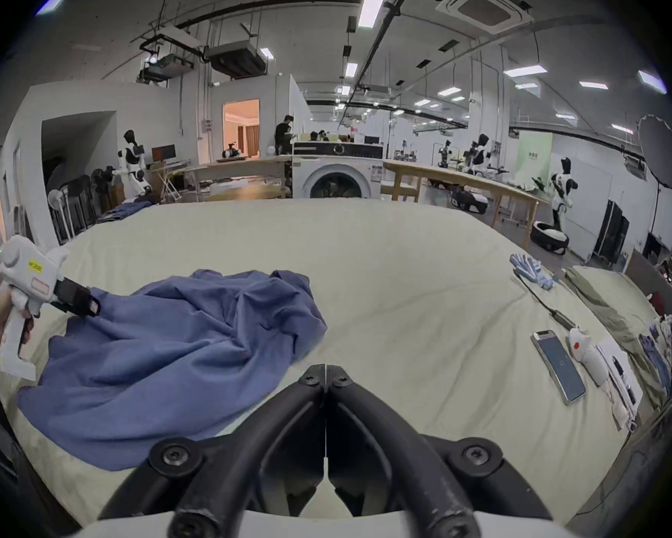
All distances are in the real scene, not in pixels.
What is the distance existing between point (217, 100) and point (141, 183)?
12.487ft

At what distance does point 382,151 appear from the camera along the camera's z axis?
1251mm

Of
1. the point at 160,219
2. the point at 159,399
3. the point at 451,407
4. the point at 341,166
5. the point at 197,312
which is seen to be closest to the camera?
the point at 159,399

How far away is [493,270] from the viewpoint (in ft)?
1.472

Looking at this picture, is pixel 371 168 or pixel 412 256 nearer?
pixel 412 256

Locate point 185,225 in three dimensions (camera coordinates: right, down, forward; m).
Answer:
(-0.502, -0.150, 0.602)

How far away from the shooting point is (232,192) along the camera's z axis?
5.745 feet

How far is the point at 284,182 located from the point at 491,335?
5.268 feet

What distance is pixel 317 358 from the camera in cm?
22.9

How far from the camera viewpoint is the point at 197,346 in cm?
17.3

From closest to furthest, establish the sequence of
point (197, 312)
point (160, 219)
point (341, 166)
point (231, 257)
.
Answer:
point (197, 312)
point (231, 257)
point (160, 219)
point (341, 166)

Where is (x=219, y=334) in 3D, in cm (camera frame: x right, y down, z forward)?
(-12.6, 7.1, 20.7)

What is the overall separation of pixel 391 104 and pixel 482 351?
8261 millimetres

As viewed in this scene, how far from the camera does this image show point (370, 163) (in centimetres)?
126.8

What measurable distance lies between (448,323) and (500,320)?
0.112 meters

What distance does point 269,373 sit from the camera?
0.195 meters

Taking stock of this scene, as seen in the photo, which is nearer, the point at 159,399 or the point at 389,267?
the point at 159,399

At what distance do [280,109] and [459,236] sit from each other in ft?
20.243

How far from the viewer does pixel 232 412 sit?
15.5 centimetres

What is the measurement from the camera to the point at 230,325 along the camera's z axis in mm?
218

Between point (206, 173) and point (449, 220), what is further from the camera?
point (206, 173)

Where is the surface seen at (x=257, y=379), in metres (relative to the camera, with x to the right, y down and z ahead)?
(-0.076, 0.109, 0.185)

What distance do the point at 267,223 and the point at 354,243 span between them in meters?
0.284
